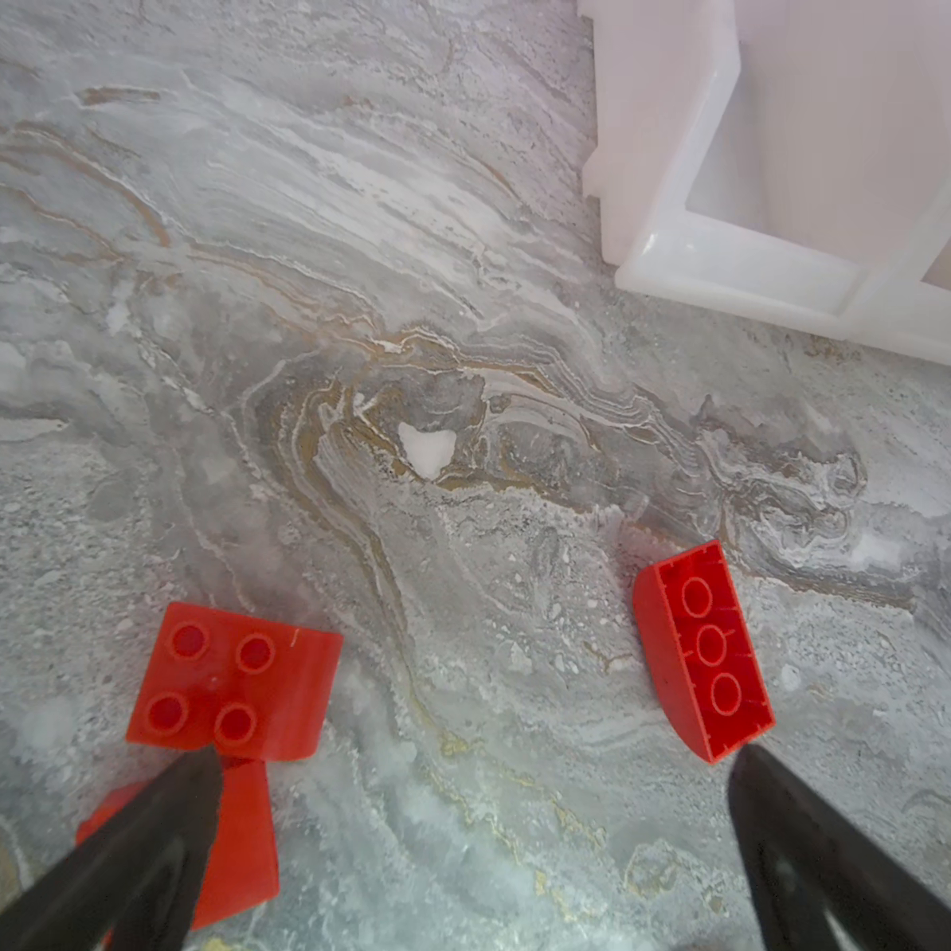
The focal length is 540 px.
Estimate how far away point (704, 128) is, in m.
0.171
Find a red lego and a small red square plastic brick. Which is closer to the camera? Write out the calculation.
Red lego: at (244, 854), depth ≈ 13.6 cm
Small red square plastic brick: at (695, 639), depth ≈ 18.9 cm
Compare the depths: 13.6 < 18.9
Closer: red lego
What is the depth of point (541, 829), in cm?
17.9
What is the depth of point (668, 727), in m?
0.203
